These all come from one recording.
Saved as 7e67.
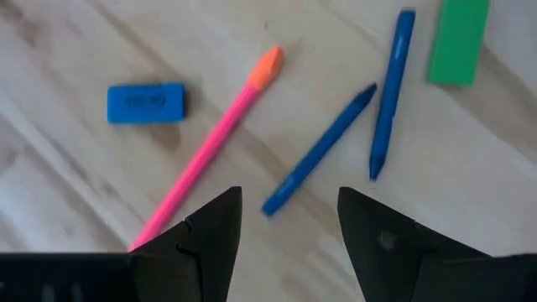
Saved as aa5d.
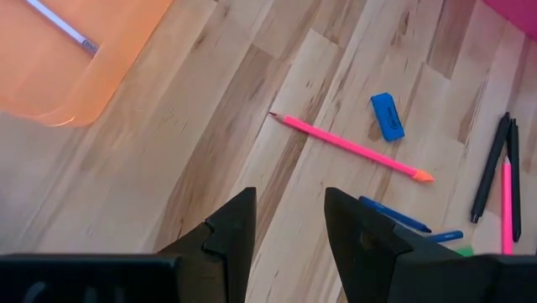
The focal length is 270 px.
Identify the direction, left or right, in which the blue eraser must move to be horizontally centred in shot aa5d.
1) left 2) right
1
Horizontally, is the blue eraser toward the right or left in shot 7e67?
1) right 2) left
2
